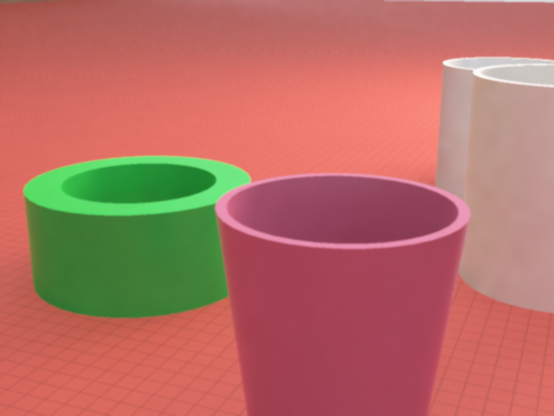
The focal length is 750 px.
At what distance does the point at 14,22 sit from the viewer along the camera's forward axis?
2.50m

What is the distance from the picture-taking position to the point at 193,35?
75.15 inches

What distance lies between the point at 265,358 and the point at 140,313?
0.487 ft

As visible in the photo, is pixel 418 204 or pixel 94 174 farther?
pixel 94 174

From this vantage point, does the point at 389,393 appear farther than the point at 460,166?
No

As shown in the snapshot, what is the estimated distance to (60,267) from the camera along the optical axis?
333mm

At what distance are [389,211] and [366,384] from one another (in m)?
0.06

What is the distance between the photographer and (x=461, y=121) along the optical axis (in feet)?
1.61

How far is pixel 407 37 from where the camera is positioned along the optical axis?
184.7 cm

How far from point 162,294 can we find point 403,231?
13.9 cm

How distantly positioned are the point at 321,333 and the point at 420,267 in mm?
29

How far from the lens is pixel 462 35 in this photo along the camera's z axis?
75.85 inches

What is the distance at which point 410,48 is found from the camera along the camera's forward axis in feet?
5.18

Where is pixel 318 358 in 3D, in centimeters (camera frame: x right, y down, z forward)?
(1.0, 3.7, 18.6)

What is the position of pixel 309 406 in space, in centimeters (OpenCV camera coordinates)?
(0.8, 5.1, 19.3)

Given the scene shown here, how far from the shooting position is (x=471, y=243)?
0.36 metres

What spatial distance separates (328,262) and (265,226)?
0.06 m

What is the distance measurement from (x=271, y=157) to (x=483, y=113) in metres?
0.30

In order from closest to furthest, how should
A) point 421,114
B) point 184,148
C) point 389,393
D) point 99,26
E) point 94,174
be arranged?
point 389,393 < point 94,174 < point 184,148 < point 421,114 < point 99,26

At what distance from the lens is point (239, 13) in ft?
10.08

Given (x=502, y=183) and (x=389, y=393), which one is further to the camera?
(x=502, y=183)

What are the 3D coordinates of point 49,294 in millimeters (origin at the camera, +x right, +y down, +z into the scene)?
(-105, 40, 343)

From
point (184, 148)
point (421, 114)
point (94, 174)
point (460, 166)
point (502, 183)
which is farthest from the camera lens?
point (421, 114)
